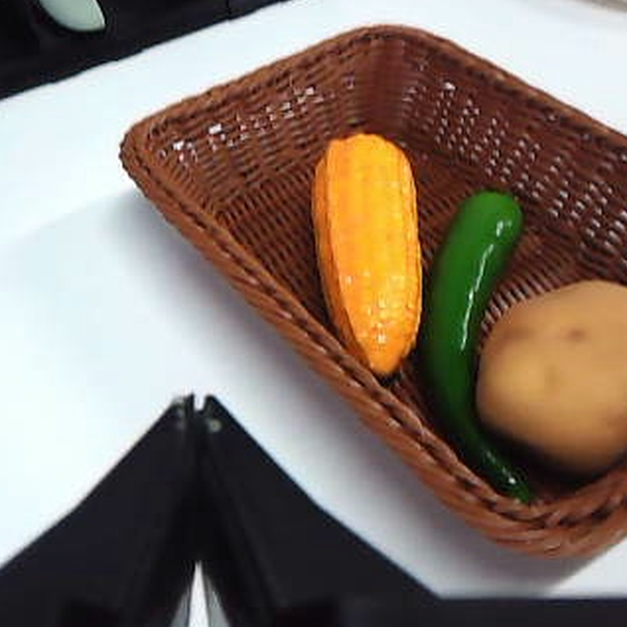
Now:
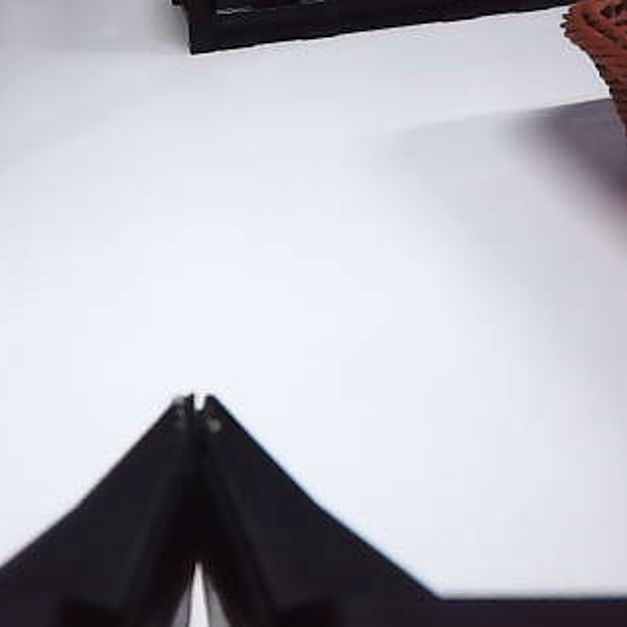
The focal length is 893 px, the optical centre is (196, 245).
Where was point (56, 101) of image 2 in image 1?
out of view
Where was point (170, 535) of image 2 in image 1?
on the gripper
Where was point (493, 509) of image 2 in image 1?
out of view
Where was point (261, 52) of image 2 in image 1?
out of view
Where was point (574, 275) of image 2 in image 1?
[159, 379]
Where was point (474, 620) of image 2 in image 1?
on the gripper
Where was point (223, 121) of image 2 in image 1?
out of view
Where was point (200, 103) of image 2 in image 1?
out of view
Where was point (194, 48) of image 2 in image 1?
out of view
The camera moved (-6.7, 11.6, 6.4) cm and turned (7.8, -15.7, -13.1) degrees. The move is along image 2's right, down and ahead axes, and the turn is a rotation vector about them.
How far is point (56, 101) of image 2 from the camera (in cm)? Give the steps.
In image 1: out of view, so can't triangulate
Estimated depth ~ 52.2 cm
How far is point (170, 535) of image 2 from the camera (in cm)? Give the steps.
In image 1: it moves with the camera, so can't triangulate
Estimated depth ~ 9.8 cm
